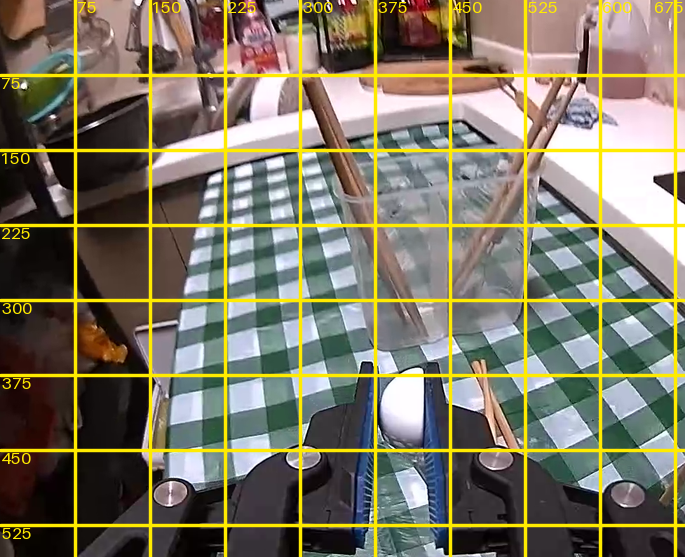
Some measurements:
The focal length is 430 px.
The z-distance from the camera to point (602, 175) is forty-five centimetres.
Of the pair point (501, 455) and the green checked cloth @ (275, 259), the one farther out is the green checked cloth @ (275, 259).
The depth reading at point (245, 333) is forty-two centimetres.
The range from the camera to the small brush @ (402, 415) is eleven centimetres.
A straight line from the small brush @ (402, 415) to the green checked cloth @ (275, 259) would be forty-one centimetres long.
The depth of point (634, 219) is thirty-seven centimetres.
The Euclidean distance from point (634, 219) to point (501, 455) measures forty-one centimetres.
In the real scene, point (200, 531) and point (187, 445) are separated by twenty-nine centimetres, point to point.
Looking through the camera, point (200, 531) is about seven centimetres away.
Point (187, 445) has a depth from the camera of thirty-two centimetres.
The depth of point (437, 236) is thirty-one centimetres.
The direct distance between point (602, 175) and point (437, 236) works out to thirty centimetres.
